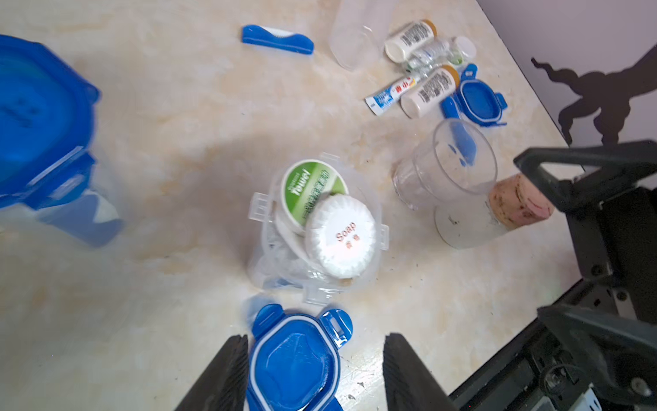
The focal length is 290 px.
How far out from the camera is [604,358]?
0.174 meters

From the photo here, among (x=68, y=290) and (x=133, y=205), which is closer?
(x=68, y=290)

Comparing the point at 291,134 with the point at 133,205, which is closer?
the point at 133,205

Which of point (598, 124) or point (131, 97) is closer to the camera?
point (131, 97)

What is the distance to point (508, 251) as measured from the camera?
16.74 inches

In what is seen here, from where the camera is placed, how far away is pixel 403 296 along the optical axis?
1.128ft

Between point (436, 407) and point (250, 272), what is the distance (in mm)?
241

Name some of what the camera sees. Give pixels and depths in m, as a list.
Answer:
- green-and-white towel puck (311,185): 0.179 m

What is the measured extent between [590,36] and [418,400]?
74.9cm

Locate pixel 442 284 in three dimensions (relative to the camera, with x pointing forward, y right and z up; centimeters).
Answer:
(36.9, 13.8, -8.9)

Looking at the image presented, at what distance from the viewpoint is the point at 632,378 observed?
0.559ft

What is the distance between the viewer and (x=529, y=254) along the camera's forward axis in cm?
43.8

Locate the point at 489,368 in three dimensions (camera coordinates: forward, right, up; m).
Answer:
(0.354, 0.183, -0.173)

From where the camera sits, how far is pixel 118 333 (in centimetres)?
23.4

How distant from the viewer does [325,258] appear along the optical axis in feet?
0.538

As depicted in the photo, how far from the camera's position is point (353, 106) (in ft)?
1.315

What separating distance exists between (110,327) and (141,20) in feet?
1.014

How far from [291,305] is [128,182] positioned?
19.4 centimetres
